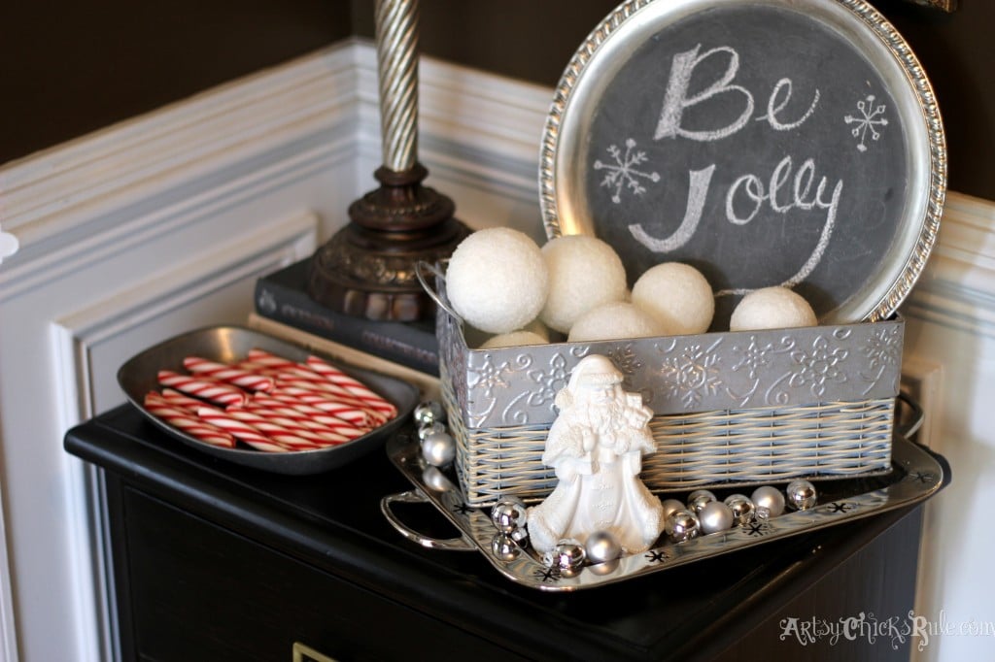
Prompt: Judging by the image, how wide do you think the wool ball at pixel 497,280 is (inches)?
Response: ~2.9 in

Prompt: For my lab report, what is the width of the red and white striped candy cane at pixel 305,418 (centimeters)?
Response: ~1.1 cm

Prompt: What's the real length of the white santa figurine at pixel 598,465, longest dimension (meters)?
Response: ~0.125 m

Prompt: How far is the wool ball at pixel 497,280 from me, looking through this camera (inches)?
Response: ~52.2 in

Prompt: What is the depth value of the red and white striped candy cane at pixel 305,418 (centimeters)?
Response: ~146.6 cm

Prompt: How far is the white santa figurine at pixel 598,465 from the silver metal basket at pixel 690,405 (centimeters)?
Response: ~9.1 cm

